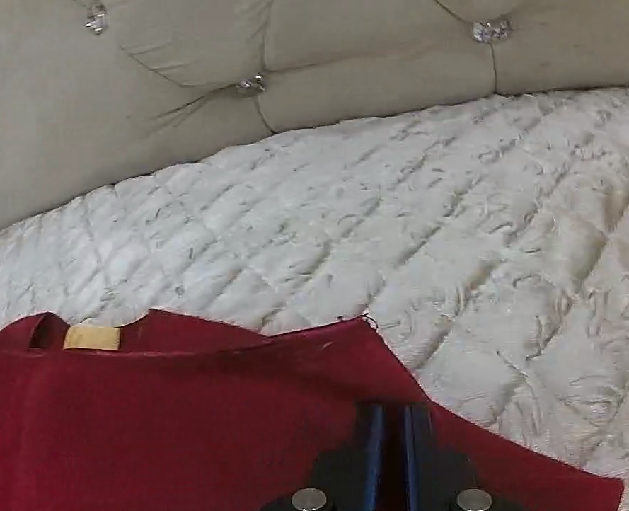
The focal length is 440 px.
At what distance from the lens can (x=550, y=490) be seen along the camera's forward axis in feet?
0.282

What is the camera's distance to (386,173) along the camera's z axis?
214mm

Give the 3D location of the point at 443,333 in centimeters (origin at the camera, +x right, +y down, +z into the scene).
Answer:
(4.4, 2.7, 14.4)

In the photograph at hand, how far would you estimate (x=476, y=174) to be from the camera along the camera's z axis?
0.192m

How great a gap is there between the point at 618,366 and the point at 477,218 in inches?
3.36

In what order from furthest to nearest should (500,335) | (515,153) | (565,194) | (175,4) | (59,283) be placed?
(59,283)
(175,4)
(515,153)
(565,194)
(500,335)

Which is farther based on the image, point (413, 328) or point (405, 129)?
point (405, 129)

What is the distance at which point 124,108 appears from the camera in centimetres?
27.6

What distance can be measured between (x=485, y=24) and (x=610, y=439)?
21.8 cm

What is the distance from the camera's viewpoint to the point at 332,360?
0.448 ft

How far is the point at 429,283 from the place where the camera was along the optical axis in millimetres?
160

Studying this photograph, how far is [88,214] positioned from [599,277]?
0.348m

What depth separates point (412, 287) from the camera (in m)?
0.161

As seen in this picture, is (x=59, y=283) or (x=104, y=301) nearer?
(x=104, y=301)

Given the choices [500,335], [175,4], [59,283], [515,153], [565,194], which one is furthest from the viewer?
[59,283]

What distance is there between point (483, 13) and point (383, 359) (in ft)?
0.649

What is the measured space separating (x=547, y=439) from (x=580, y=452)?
0.011 m

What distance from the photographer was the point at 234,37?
23.6cm

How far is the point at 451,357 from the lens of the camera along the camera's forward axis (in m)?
0.137

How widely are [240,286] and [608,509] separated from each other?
16.6cm

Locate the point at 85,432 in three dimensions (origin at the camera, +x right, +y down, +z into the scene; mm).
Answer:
(-92, 64, 142)

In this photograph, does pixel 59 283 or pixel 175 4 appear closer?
pixel 175 4

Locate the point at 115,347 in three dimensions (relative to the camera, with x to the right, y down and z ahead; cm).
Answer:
(-9.4, 3.9, 18.4)
